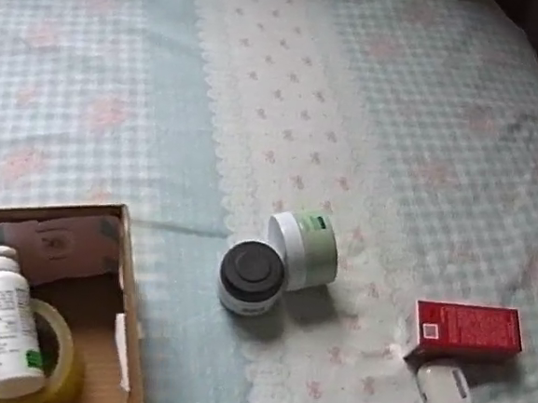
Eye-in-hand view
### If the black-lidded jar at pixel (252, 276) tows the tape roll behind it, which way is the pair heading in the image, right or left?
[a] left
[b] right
b

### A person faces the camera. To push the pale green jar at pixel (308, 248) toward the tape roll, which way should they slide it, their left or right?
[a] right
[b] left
a

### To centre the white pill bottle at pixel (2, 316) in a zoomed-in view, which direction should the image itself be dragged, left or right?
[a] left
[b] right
b

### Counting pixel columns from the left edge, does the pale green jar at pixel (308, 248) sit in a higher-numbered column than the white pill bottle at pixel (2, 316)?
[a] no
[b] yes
b

